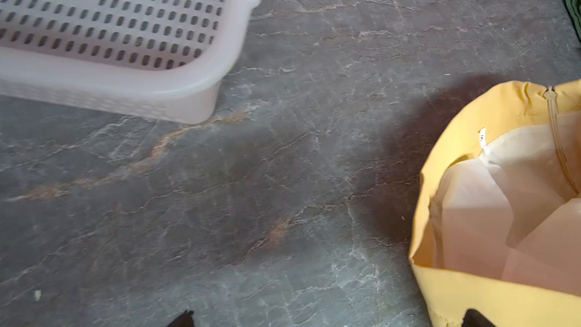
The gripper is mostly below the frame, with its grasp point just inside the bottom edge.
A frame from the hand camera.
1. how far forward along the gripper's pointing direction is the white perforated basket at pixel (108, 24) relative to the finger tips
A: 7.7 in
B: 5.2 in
A
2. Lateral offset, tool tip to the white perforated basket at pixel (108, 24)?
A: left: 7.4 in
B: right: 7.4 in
A
